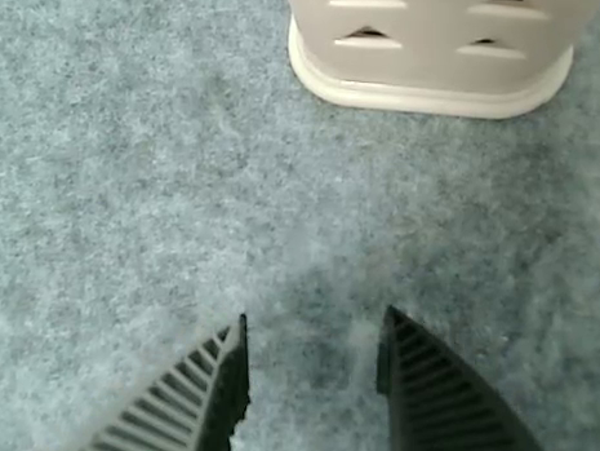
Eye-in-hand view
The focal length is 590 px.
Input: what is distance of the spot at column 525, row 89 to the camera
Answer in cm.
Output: 11.0 cm.
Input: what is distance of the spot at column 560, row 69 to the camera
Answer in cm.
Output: 11.1 cm.
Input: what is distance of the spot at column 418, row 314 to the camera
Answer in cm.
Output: 11.3 cm.
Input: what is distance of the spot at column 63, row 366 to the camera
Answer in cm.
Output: 11.8 cm.
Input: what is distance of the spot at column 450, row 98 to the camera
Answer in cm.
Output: 11.3 cm.
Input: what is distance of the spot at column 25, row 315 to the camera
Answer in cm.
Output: 12.0 cm.
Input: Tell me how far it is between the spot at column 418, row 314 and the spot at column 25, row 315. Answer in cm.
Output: 7.9 cm.
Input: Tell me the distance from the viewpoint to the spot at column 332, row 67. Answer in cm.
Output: 10.9 cm.
